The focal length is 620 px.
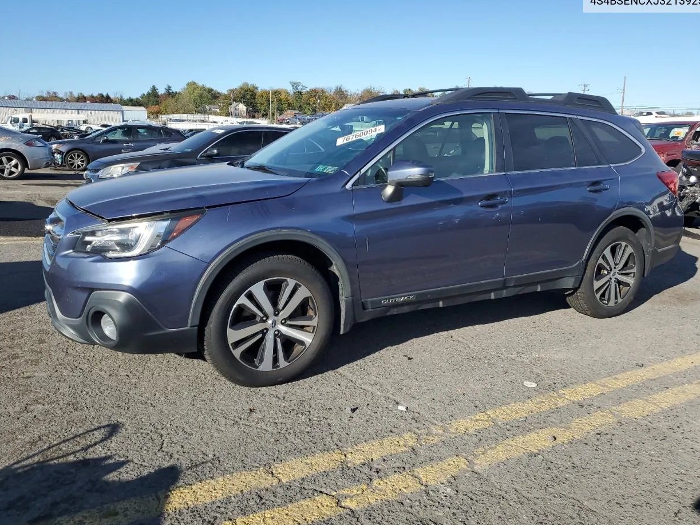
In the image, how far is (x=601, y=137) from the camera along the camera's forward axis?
17.5 feet

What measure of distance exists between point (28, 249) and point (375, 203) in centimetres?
494

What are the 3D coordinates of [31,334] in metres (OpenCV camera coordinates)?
(-2.31, 0.52, 4.48)

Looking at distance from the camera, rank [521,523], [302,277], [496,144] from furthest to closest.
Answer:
[496,144] > [302,277] > [521,523]

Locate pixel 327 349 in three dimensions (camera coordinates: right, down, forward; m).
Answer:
(-0.16, 0.63, 4.51)

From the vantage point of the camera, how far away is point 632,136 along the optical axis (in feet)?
18.3

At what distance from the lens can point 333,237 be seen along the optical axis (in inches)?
151

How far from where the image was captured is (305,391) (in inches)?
150

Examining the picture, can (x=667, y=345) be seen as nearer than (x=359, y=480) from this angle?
No

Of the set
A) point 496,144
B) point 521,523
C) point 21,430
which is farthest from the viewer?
point 496,144

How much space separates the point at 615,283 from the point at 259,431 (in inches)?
140

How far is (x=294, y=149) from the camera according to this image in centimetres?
482

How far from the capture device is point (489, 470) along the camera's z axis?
3014mm

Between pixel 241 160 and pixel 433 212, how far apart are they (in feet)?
6.14

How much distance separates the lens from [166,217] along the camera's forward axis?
3.46 m

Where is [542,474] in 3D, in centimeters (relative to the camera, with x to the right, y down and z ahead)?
(94, 103, 300)

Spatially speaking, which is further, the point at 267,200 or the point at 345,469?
the point at 267,200

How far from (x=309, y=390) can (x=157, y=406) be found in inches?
35.4

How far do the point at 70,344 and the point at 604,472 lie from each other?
138 inches

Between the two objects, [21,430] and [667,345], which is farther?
[667,345]

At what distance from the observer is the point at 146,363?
410 centimetres

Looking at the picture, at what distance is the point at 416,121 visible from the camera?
431 centimetres

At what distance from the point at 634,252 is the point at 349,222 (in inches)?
116
